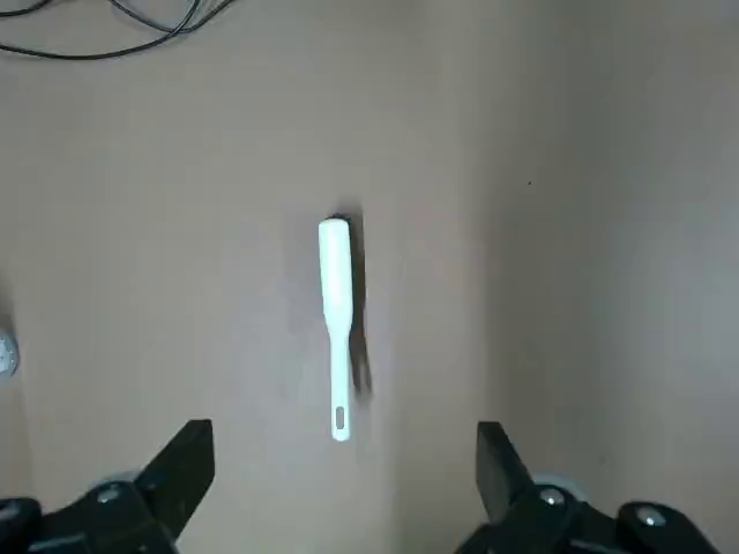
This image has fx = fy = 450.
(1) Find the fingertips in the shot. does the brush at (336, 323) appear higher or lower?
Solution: higher
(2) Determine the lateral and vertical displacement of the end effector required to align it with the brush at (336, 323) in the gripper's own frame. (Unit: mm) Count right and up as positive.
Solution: -43, -52
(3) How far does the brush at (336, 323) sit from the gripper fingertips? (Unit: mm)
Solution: 413
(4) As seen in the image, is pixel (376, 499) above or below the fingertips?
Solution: below
